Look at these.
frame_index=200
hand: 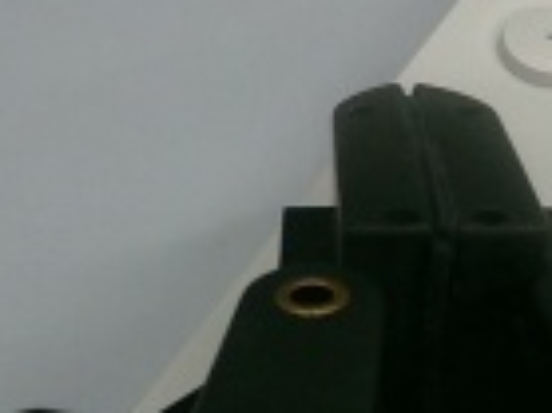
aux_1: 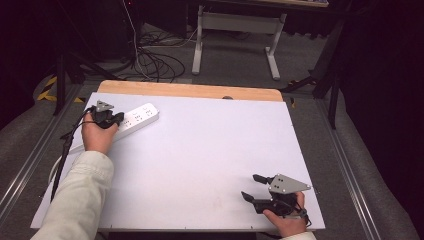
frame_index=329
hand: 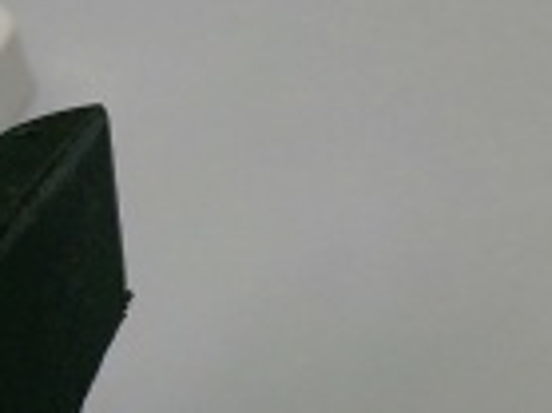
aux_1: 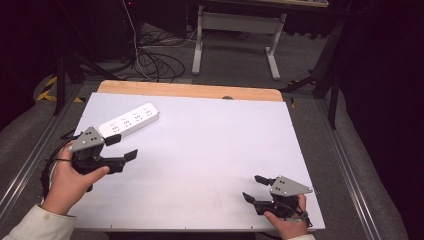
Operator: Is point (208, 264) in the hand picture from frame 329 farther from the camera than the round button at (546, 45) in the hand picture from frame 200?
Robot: yes
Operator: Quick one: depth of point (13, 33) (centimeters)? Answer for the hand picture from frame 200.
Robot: 18.4 cm
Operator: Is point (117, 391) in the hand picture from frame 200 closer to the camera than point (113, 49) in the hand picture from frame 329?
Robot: yes
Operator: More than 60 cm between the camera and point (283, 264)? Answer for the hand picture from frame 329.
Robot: no
